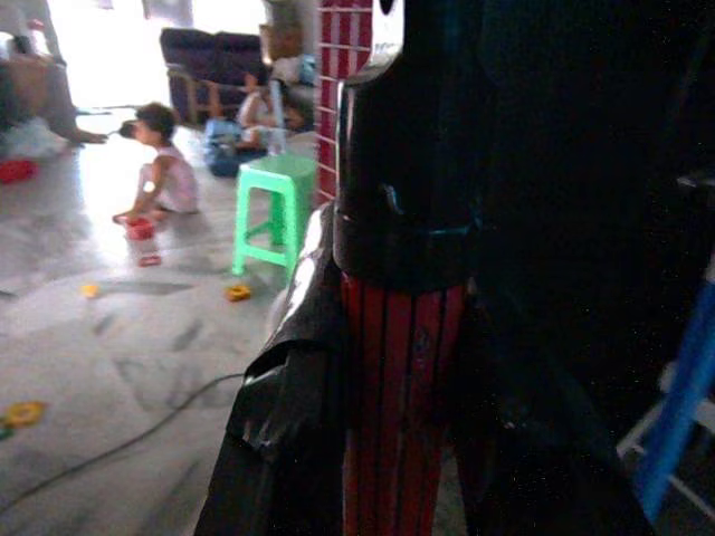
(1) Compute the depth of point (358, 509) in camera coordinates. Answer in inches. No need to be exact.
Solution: That's 4 in.
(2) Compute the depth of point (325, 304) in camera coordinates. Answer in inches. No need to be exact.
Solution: That's 3 in.
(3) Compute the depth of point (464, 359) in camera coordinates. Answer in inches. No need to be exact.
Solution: That's 3 in.
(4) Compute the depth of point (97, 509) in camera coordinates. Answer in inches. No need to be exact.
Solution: That's 37 in.
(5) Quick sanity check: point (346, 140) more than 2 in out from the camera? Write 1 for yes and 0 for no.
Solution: 1
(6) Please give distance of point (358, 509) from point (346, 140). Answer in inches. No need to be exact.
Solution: I'd say 3 in.
